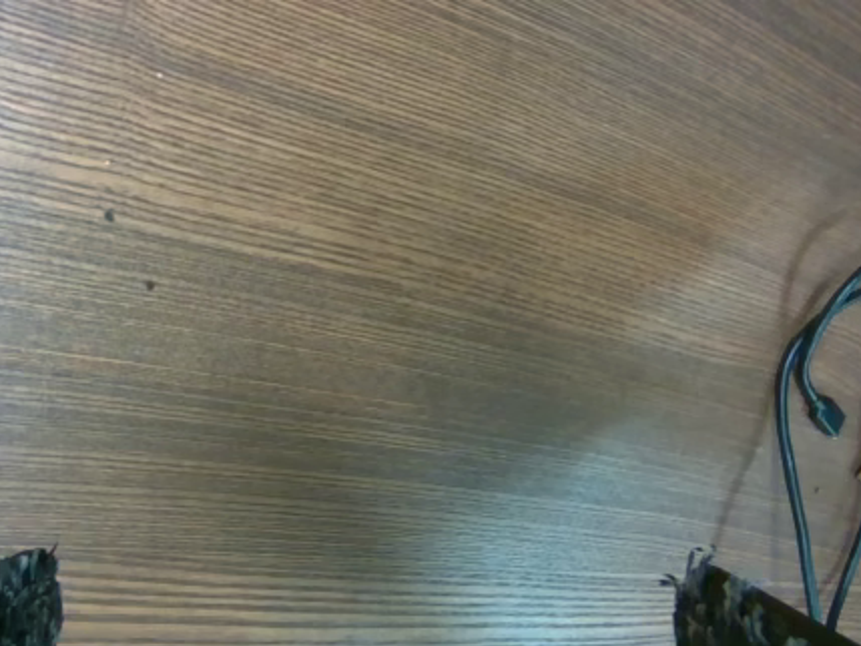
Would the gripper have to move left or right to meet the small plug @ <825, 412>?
Right
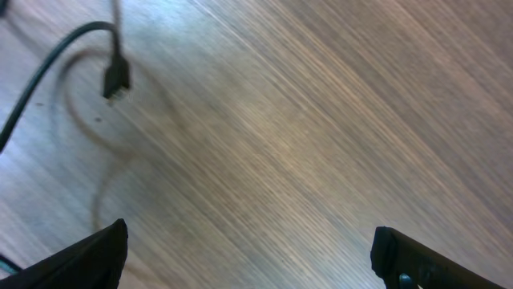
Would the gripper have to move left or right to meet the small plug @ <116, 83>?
Left
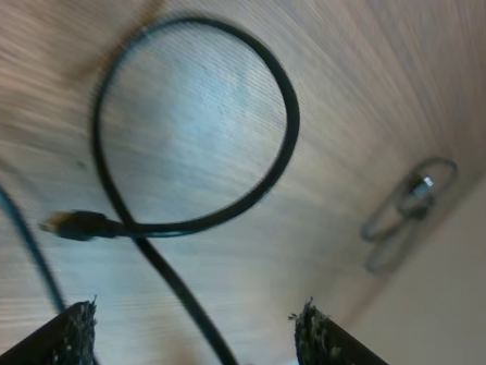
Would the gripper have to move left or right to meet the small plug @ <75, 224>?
Left
